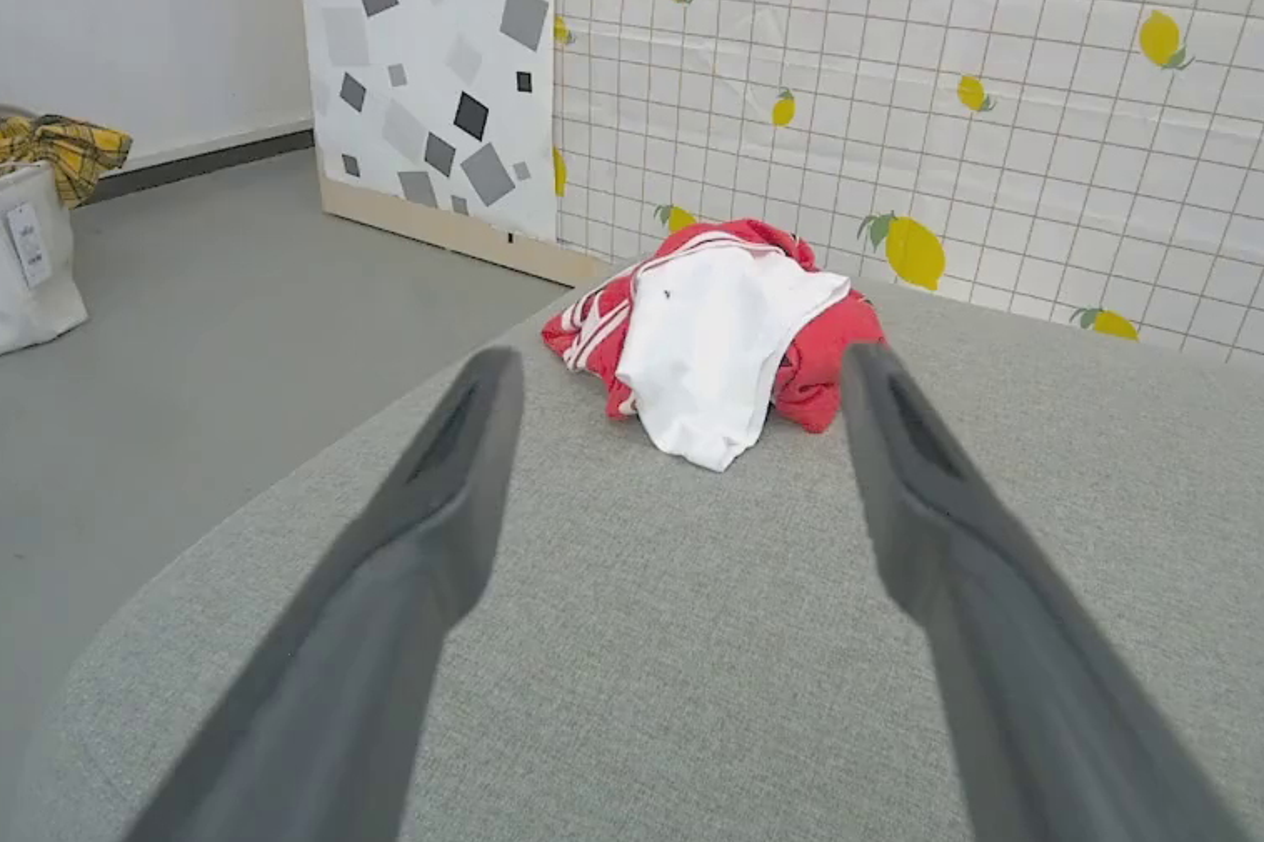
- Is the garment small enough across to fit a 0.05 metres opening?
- no
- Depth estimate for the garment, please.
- 0.394 metres from the camera.
